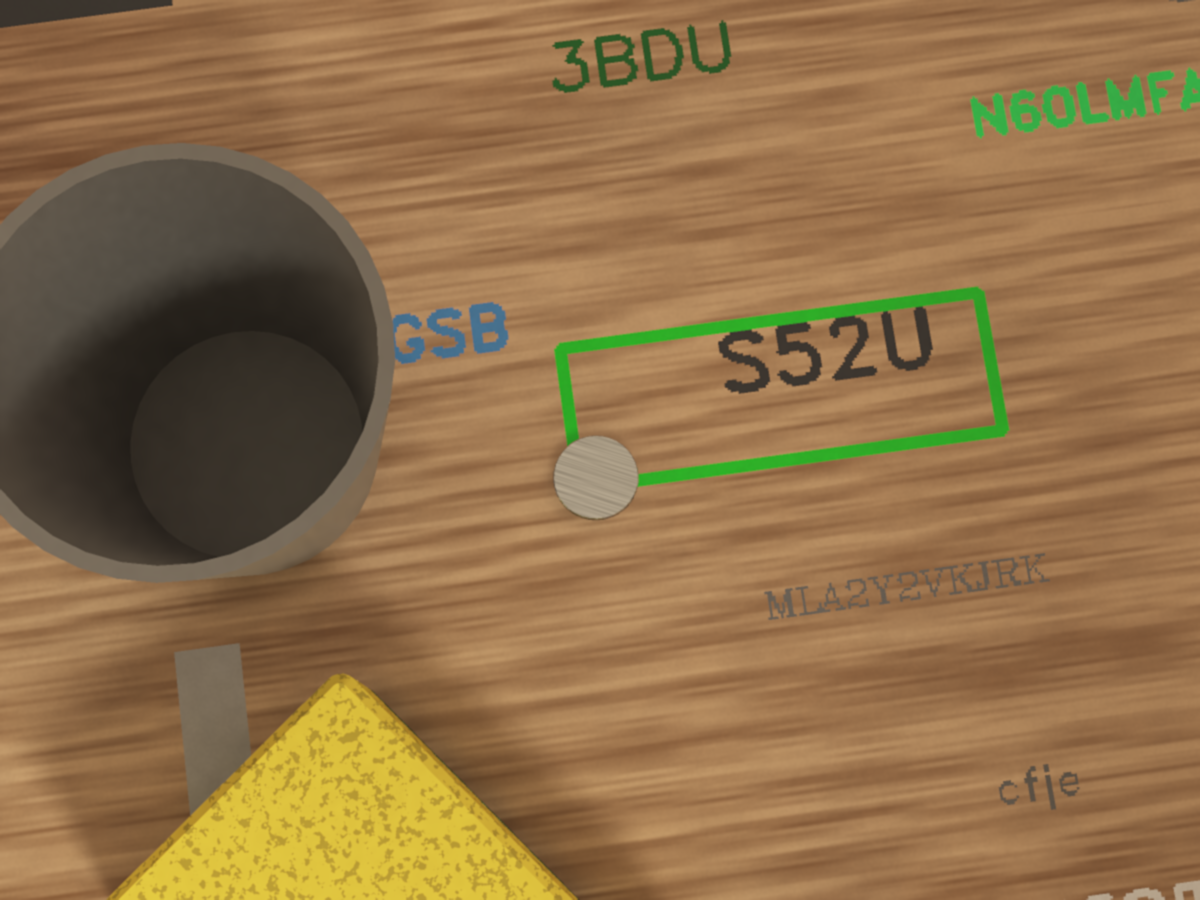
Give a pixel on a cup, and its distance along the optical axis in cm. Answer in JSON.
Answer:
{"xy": [187, 366], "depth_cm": 44.6}

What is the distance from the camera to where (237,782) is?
39.5cm

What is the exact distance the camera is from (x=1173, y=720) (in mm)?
435

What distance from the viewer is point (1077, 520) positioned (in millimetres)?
443

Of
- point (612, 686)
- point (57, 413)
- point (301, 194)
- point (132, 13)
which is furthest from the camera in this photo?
point (132, 13)

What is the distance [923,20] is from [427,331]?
0.440 ft

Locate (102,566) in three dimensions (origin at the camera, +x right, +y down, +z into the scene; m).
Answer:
(-0.087, 0.020, 0.358)

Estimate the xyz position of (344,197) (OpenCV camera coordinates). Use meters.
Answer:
(-0.058, -0.057, 0.458)

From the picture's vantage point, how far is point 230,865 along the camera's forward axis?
392 millimetres

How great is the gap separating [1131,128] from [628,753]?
0.181m

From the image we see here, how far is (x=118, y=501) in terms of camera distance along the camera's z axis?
0.423 meters

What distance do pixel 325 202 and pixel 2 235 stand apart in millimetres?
59

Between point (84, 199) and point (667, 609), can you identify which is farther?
point (667, 609)

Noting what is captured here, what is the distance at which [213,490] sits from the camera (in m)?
0.441

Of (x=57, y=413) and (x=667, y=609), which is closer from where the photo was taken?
(x=57, y=413)

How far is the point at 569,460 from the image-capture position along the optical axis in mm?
444

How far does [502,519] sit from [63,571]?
0.096 metres

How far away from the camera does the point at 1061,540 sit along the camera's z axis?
442 mm
